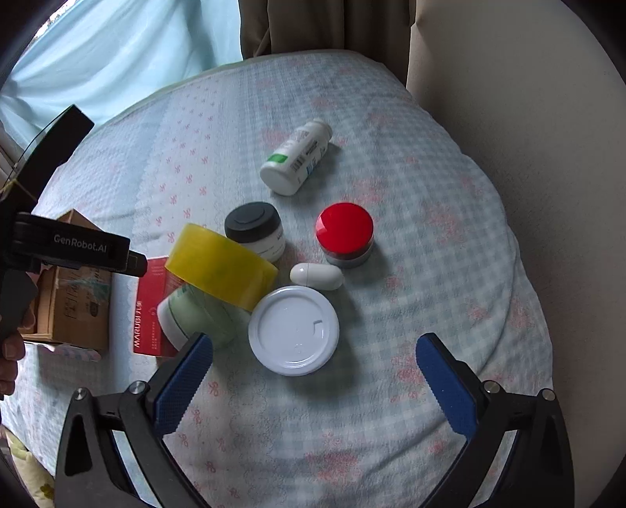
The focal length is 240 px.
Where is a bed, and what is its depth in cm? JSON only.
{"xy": [430, 273], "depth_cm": 22.8}
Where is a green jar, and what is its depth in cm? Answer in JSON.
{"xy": [192, 312], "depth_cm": 17.5}
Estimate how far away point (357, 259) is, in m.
0.223
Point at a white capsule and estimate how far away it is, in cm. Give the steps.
Position in the image: (317, 275)
Opposite edges: (289, 275), (343, 278)
Span in pixels = √((343 − 289)² + (278 − 275)²) = 54 px
Actual span ≈ 4.5 cm
Depth = focal length × actual span / span in pixels = 240 × 4.5 / 54 = 20.0 cm
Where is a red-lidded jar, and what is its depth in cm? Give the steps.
Position in the image: (344, 234)
Opposite edges: (341, 202), (348, 267)
Span in pixels = √((348 − 341)² + (267 − 202)²) = 65 px
Actual span ≈ 6.2 cm
Depth = focal length × actual span / span in pixels = 240 × 6.2 / 65 = 22.9 cm
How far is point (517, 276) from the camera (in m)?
0.218
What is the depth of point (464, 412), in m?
0.062
